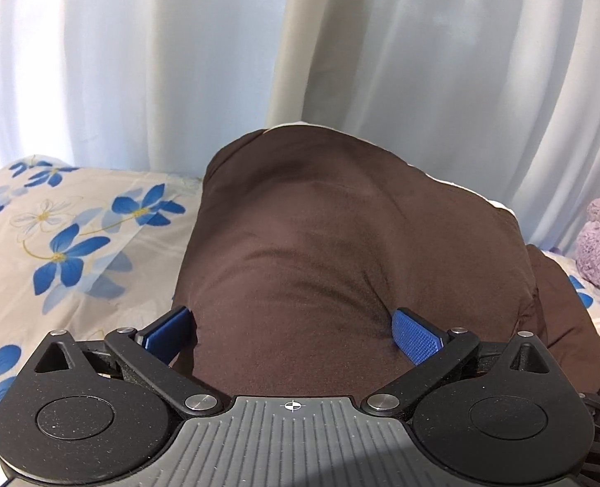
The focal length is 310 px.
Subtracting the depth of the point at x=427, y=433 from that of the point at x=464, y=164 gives 15.7 in.
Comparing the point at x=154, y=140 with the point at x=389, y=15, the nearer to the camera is the point at x=389, y=15.
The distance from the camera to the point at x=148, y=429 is 1.9 in.
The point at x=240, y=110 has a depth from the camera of 16.0 in.
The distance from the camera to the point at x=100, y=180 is 14.7 in.
